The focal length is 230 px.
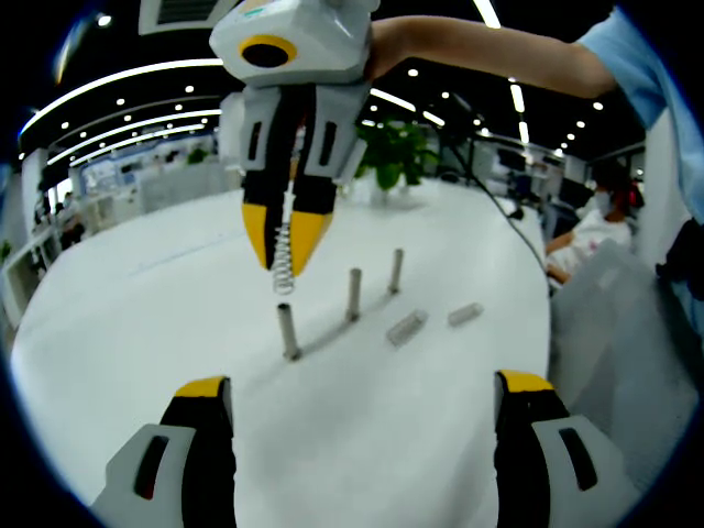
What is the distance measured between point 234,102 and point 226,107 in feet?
0.648

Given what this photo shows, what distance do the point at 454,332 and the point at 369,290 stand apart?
0.122 m

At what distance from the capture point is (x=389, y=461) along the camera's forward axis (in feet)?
0.388

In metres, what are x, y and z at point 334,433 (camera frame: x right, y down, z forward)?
(-0.017, 0.117, 0.137)

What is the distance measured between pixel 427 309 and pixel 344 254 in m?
0.176

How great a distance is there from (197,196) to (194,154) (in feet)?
7.035

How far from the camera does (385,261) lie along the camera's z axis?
1.257 ft

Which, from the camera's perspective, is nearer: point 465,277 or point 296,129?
point 296,129

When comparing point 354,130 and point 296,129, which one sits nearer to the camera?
point 354,130

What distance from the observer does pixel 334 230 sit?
0.497 meters

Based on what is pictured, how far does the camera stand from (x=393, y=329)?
0.234m

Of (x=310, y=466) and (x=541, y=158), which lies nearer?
(x=310, y=466)

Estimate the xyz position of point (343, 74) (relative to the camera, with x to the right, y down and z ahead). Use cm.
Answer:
(-0.8, -10.0, 8.9)

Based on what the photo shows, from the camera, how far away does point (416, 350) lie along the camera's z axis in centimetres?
21.5

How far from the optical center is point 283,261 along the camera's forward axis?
6.05 inches

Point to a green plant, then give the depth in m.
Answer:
[391,154], 0.604 m

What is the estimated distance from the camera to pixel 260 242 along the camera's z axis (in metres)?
0.145

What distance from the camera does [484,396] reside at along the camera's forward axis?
6.42 inches
